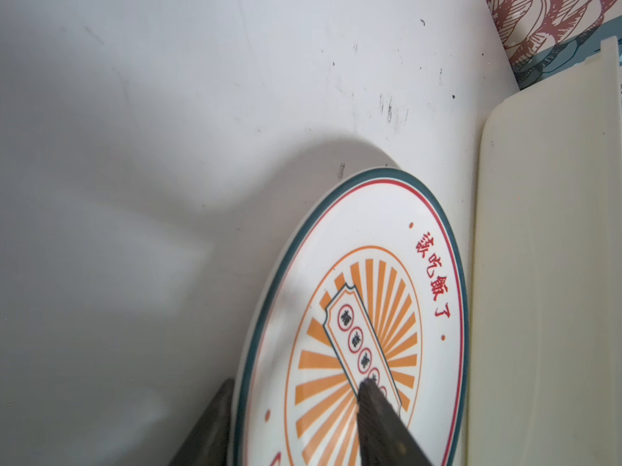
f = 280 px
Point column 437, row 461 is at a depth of 186 millimetres.
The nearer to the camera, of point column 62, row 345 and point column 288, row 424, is point column 62, row 345.
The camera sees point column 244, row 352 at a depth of 98 millimetres.
